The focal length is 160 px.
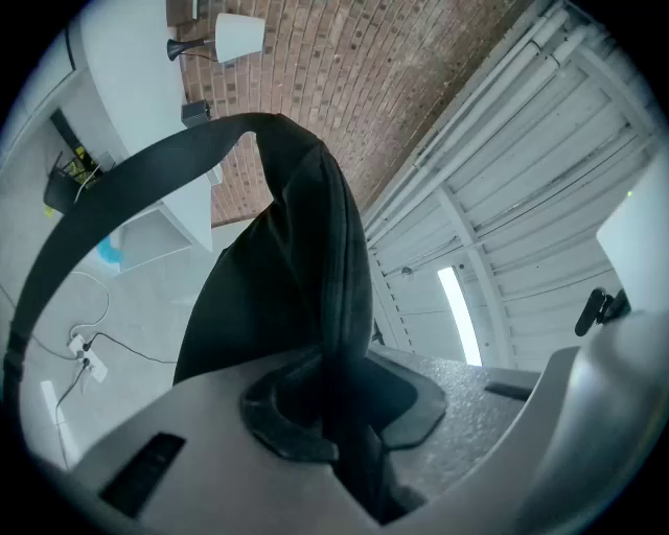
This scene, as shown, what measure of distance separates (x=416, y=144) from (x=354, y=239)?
6.055ft

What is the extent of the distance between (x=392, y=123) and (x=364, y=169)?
0.525m

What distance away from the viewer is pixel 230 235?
1.335m

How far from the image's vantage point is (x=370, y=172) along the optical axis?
1507mm

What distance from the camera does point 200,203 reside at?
0.637 m

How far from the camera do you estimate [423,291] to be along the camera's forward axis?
87.27 inches

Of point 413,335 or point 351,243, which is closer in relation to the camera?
point 351,243

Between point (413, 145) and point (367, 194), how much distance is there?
798 mm

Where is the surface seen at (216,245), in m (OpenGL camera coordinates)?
(-1.120, 0.202, -1.277)

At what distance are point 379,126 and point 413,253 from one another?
1751 millimetres

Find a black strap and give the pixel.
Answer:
(313,241)

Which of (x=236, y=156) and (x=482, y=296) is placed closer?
(x=236, y=156)

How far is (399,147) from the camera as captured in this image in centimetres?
125.5

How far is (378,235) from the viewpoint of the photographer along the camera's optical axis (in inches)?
88.19

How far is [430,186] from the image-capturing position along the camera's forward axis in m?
1.299

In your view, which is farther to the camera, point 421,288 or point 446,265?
point 421,288

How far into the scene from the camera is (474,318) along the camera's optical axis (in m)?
1.259

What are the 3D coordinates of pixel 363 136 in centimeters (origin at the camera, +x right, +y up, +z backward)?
(21.7, 103.7, -103.9)
